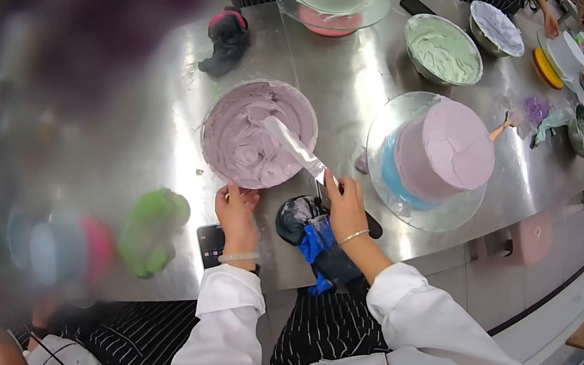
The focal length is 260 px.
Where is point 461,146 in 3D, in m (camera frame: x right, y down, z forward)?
(0.279, -0.063, 0.359)

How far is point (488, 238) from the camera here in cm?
114.3

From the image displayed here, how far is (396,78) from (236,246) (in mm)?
630

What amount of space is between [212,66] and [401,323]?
2.186 ft

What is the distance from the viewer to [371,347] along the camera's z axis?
41.2 cm

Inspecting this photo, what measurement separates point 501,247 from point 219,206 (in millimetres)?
1703

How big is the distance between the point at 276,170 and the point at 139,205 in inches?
14.26

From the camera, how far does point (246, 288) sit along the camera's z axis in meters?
0.363

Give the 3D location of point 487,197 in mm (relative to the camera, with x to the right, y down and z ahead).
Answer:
(512, 33, 539)

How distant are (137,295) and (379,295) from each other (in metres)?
0.577

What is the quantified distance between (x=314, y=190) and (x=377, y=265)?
0.226m

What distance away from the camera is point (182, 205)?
0.562 metres

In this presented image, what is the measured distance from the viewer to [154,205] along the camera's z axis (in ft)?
1.840

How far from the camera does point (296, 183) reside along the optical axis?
58.9 cm

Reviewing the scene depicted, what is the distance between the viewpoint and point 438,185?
0.455 m

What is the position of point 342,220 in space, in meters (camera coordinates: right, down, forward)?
(0.087, 0.064, 0.435)

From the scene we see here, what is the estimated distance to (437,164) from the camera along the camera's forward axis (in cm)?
35.9

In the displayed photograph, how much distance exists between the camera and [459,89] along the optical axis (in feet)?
1.998
